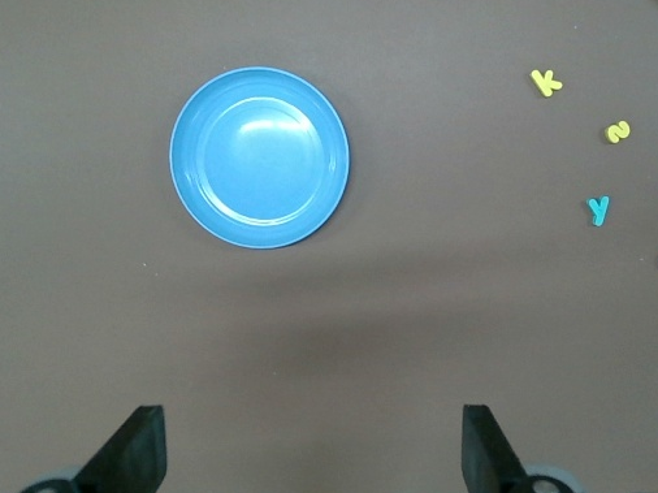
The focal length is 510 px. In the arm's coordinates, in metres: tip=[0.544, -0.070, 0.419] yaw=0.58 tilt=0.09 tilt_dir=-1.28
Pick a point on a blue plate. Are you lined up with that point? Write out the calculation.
Blue plate: at (258, 142)
Going straight down, the gripper lands at: (347, 216)
Error right in the image: about -0.098 m
Error up in the image: about 0.087 m
Image right, in the arm's axes = (cos(yaw), sin(yaw)) = (cos(0.58), sin(0.58)) = (0.836, 0.548)
Image up, in the arm's axes = (-sin(yaw), cos(yaw)) = (-0.548, 0.836)
Move = error right * image right + error up * image up = -0.098 * (0.836, 0.548) + 0.087 * (-0.548, 0.836) = (-0.130, 0.019) m
Target = tip + move = (0.544, -0.070) + (-0.130, 0.019) = (0.414, -0.051) m
Distance to move = sqrt((-0.130)^2 + 0.019^2) = 0.131 m
Lined up (within 0.02 m)? 0.131 >= 0.02, so no
